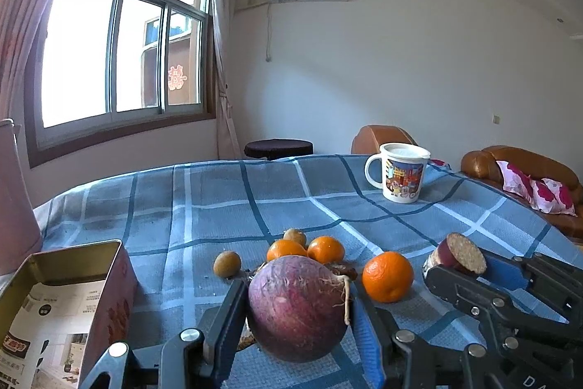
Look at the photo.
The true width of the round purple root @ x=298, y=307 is 42 mm.
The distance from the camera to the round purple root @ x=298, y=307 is 92 mm.
